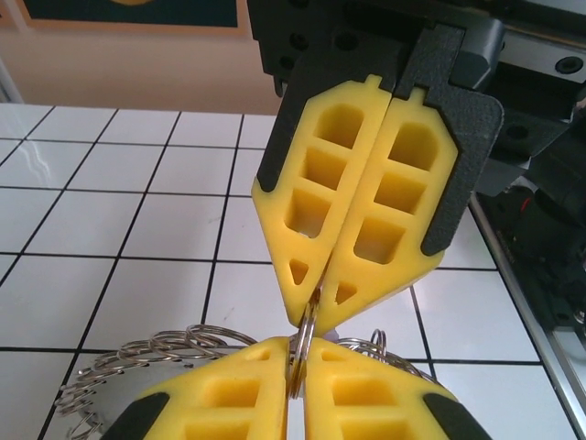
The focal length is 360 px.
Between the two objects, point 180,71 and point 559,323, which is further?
point 180,71

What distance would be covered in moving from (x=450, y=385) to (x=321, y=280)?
0.265 meters

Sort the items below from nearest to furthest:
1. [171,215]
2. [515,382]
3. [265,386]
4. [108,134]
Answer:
[265,386]
[515,382]
[171,215]
[108,134]

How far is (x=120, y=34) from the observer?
54.8 cm

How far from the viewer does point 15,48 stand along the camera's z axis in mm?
565

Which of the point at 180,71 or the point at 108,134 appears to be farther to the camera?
the point at 180,71

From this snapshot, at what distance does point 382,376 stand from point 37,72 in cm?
73.3

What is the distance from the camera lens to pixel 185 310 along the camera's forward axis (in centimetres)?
33.4

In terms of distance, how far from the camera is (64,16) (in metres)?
0.533

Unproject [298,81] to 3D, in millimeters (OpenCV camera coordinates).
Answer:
(2, -37, 95)

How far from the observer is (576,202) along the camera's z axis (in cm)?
30.6

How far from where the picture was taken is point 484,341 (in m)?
0.324

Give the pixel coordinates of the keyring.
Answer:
(305,336)

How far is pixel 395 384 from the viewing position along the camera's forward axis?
0.068m

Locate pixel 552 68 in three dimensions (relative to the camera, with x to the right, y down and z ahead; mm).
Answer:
(74, -43, 101)

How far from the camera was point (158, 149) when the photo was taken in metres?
0.504

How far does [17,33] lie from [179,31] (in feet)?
0.816
